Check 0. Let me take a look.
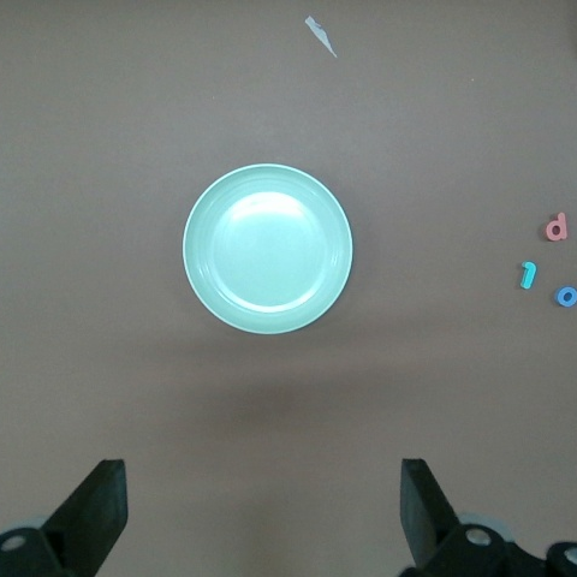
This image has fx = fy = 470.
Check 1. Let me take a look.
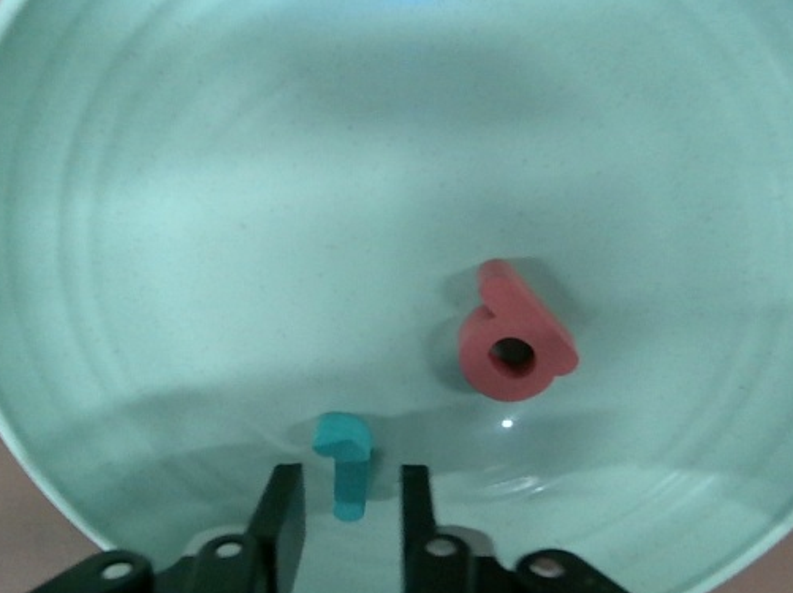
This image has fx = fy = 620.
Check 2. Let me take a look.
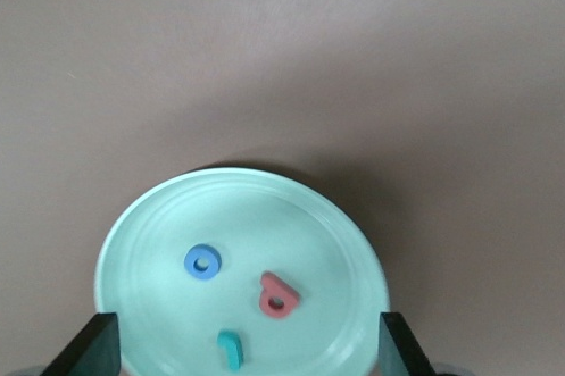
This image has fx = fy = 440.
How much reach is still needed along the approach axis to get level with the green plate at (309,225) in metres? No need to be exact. 0.13m.
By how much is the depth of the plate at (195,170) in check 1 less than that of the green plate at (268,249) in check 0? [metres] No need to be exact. 0.43m.
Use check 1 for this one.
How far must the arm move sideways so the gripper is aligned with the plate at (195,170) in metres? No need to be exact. 0.03m left.
